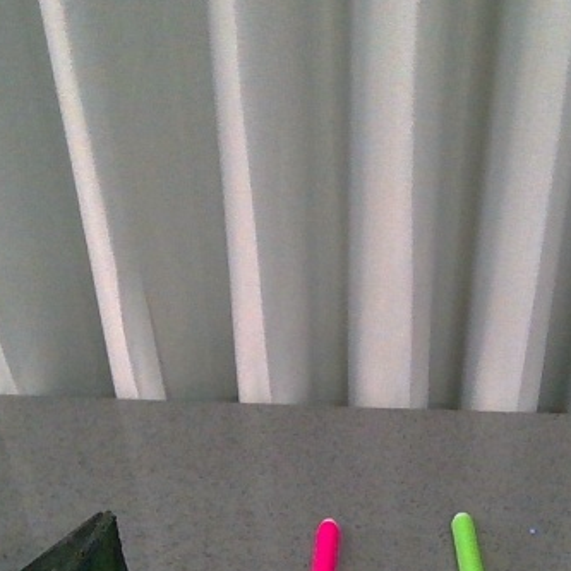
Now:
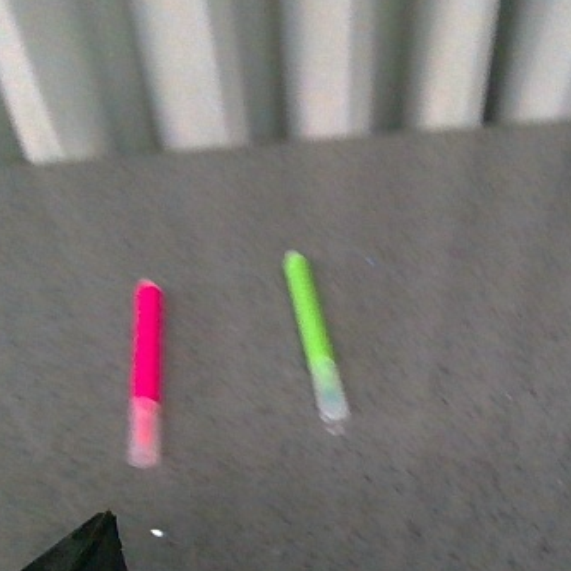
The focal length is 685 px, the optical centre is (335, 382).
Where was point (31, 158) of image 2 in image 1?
[243, 397]
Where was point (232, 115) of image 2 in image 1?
[415, 381]
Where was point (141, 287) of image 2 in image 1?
[322, 522]
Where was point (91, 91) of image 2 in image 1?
[302, 351]
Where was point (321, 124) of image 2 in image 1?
[493, 399]
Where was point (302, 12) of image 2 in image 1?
[488, 309]
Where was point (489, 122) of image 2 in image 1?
out of view
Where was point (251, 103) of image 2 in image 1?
[433, 374]
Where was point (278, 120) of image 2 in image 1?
[454, 390]
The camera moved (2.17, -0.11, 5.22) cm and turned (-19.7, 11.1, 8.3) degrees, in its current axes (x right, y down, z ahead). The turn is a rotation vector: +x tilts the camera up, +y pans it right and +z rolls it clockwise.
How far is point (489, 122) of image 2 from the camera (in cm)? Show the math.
In image 1: out of view, so can't triangulate
Estimated depth ≈ 62.0 cm
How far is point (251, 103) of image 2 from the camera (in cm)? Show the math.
In image 1: (433, 374)
Lens distortion: small
Without the rotation = (433, 374) rotated by (19.7, -11.1, -8.3) degrees = (281, 124)
Parallax in x = 281 - 251 = 30 px
Pixels from centre = 281 - 335 = -54 px
Depth = (focal length · move right - pixels from centre · move ahead) / parallax = (685 · 2.17 - (-54) · 5.22) / 30 = (1486.45 - (-281.88)) / 30 = 1768.33 / 30 = 58.9 cm
